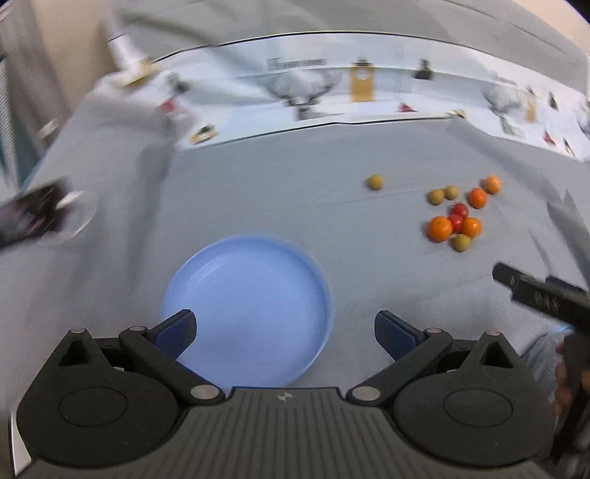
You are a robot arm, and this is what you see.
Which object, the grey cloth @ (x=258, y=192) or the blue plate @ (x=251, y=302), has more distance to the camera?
the grey cloth
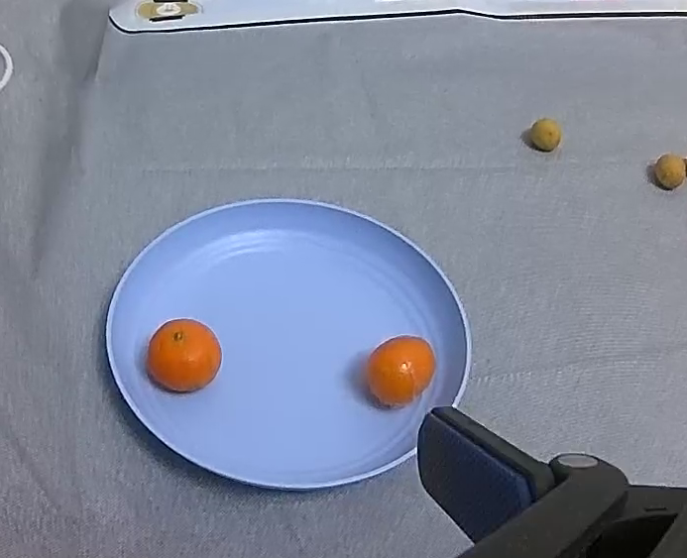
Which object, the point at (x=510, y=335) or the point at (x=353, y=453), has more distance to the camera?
the point at (x=510, y=335)
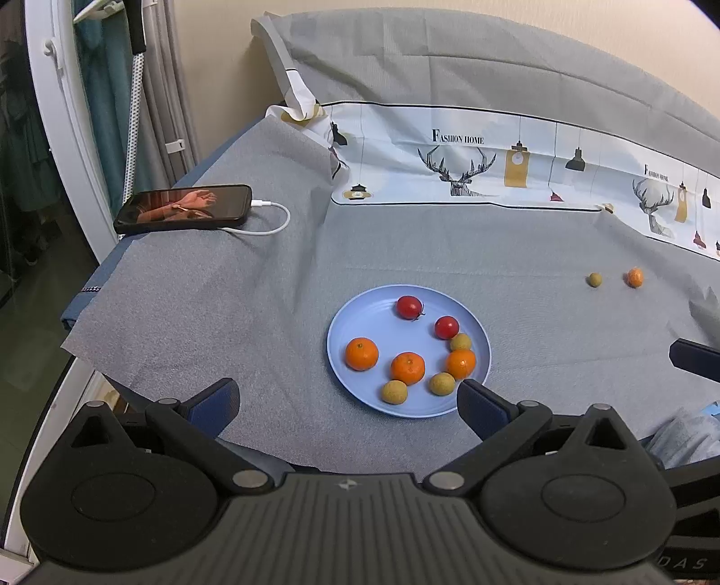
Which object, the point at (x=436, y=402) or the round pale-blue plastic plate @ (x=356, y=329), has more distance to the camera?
the round pale-blue plastic plate @ (x=356, y=329)
